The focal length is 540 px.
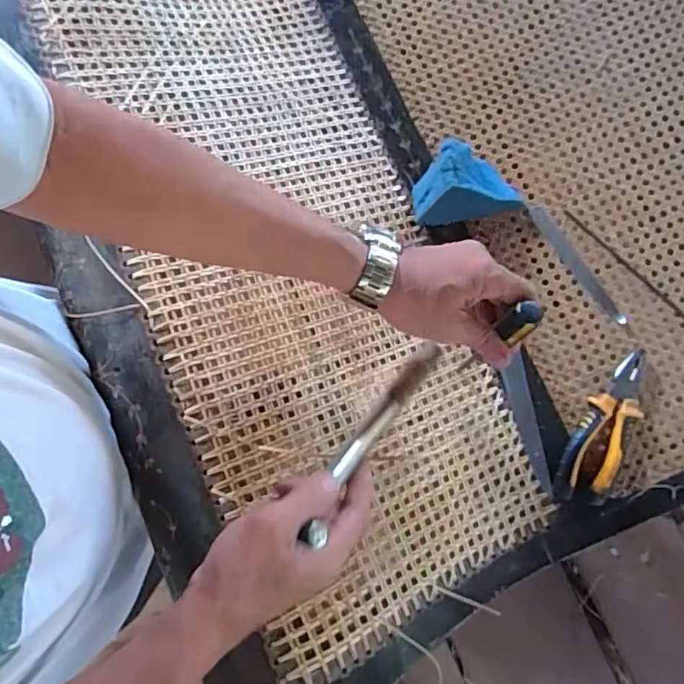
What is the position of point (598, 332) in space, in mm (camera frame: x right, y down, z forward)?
(262, -10, 558)

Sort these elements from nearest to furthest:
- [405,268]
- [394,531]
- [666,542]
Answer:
[405,268] < [394,531] < [666,542]

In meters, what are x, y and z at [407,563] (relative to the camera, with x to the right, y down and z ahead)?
(0.057, 0.195, 0.473)

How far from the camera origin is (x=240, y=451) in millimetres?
438

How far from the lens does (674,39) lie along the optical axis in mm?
597

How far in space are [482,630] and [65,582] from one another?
1193mm

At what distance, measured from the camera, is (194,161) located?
0.329m

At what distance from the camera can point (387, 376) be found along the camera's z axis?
519mm

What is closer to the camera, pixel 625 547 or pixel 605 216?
pixel 605 216

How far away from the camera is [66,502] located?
0.305m

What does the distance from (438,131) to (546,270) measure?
0.193 metres

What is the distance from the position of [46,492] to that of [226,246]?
7.24 inches

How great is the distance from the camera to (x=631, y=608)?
122.2 cm

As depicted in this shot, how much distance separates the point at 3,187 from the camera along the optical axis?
0.281 metres

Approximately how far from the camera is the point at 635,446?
1.763 feet

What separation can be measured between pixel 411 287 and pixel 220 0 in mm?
437

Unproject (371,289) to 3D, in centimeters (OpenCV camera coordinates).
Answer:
(2.1, -3.8, 39.4)

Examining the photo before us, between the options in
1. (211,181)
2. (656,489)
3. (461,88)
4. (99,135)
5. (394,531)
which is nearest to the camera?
(99,135)

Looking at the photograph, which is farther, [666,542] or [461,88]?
[666,542]

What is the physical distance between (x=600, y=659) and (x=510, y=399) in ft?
3.334

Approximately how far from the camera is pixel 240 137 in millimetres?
542

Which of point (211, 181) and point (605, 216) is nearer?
point (211, 181)

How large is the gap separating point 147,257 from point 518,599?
1.200 metres
